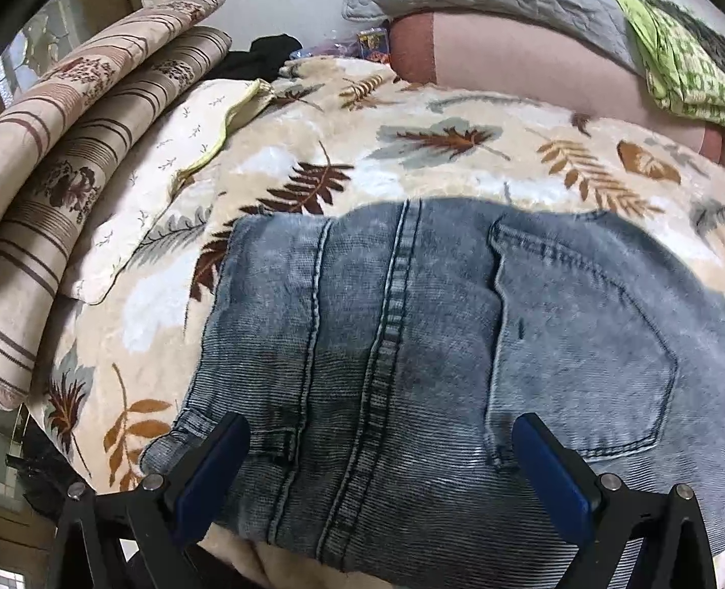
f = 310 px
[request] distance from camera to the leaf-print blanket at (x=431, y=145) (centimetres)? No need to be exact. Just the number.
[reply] 30
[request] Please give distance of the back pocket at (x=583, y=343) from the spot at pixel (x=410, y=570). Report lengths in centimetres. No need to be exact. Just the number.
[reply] 12
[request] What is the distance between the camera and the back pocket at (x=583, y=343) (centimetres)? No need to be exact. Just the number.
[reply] 12
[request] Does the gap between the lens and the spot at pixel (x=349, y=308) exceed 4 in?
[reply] yes
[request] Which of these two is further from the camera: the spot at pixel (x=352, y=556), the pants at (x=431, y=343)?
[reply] pants at (x=431, y=343)
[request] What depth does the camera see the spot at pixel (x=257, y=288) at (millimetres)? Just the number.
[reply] 151
